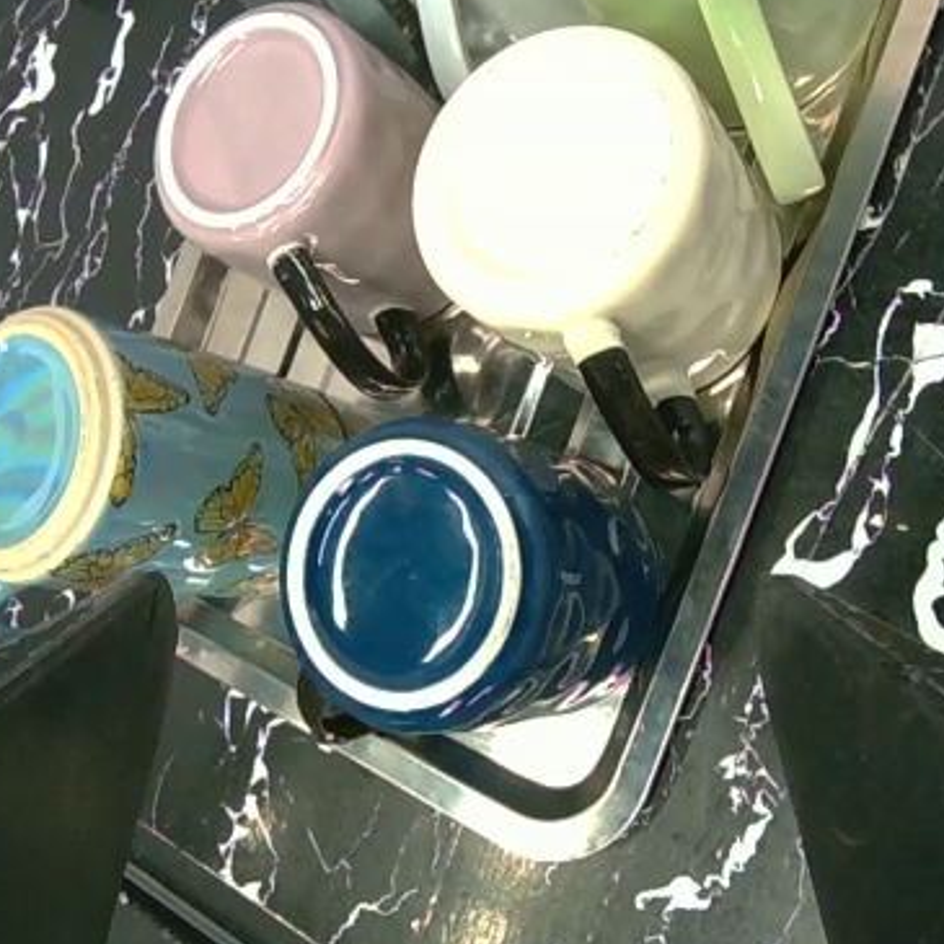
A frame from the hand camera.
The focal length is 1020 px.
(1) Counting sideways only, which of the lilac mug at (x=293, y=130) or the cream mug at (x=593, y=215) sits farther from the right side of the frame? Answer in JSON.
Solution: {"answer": "the lilac mug"}
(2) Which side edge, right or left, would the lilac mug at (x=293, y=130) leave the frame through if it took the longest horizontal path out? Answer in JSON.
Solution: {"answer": "right"}
